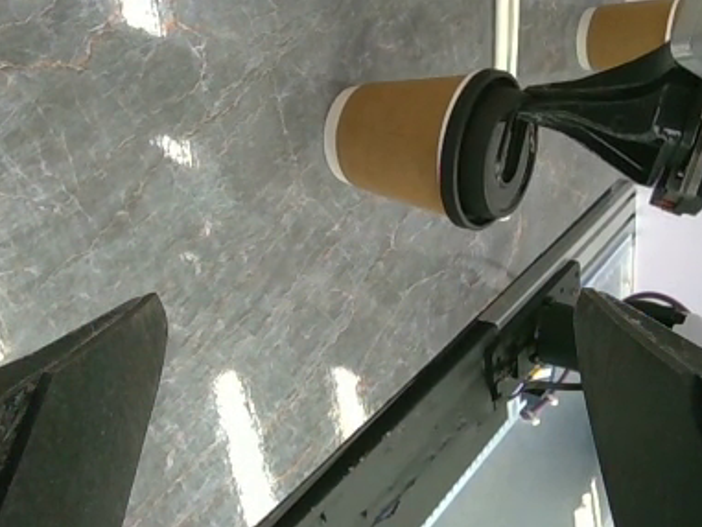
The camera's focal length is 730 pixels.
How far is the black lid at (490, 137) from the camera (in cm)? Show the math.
Actual size ≈ 8.4 cm
Edges: (478, 227), (500, 72)
Size in pixels = √((500 − 478)² + (227 − 72)²) = 157 px
Depth = focal length × actual size / size in pixels = 730 × 8.4 / 157 = 39.1 cm
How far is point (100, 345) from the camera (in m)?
0.114
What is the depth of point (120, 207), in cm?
32.9
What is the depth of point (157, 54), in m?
0.332
